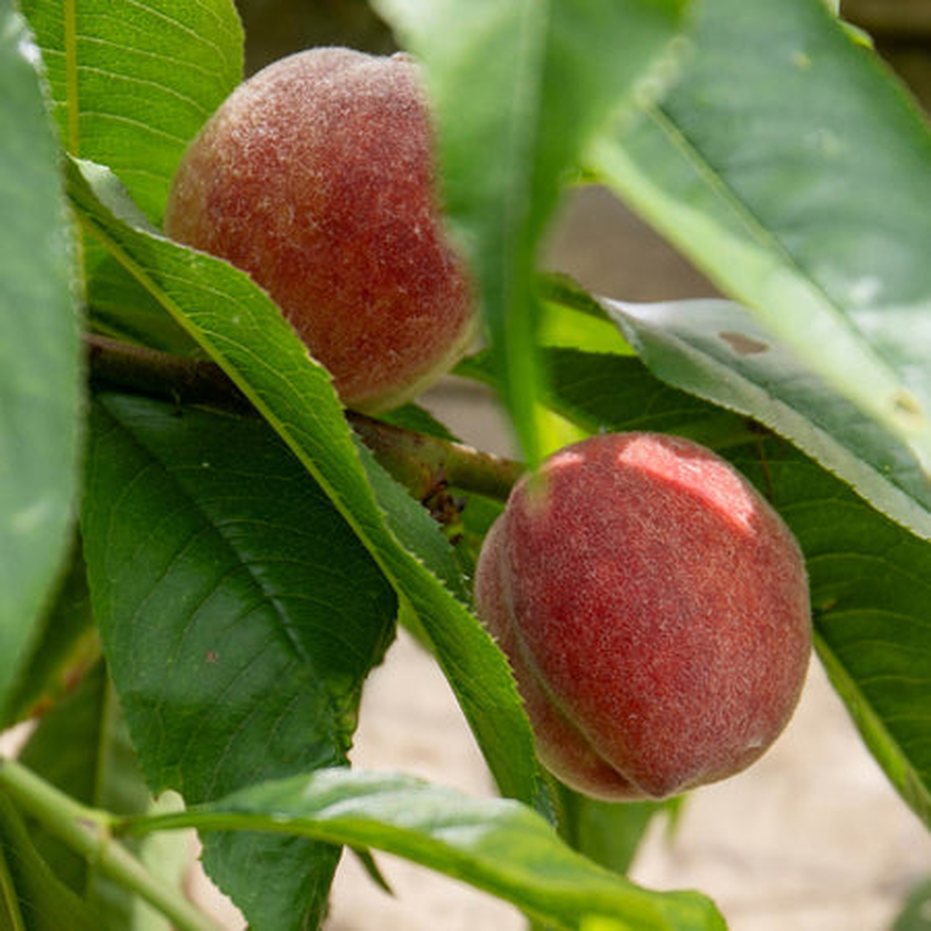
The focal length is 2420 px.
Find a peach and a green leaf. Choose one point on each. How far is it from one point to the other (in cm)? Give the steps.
Peach: pixel (646, 615), depth ≈ 42.1 cm
Green leaf: pixel (329, 464), depth ≈ 39.2 cm
Gap across the image ≈ 6.0 cm
Depth gap = 42.1 − 39.2 = 2.9 cm
Total distance = √(gap across the image² + depth gap²) = √(6.0² + 2.9²) = 6.7 cm
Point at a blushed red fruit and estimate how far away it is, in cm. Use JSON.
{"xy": [336, 218], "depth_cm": 42.0}
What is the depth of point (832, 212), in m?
0.33
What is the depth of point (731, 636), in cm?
42.3
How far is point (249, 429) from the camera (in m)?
0.44
